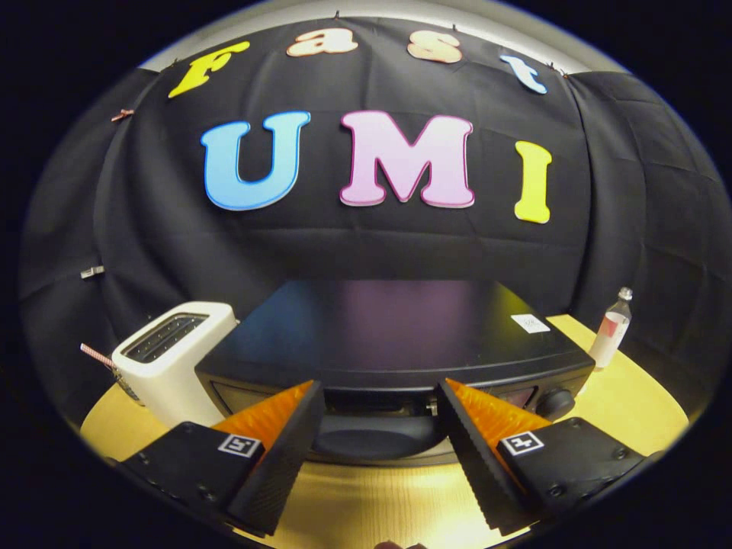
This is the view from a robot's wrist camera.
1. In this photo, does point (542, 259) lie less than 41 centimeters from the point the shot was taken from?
No
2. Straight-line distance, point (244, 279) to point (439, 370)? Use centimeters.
62.0 centimeters
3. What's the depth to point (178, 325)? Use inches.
10.4 inches
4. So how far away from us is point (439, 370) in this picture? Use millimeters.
150 millimeters
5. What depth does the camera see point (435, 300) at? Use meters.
0.274 meters
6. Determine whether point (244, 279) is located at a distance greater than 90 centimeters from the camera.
No
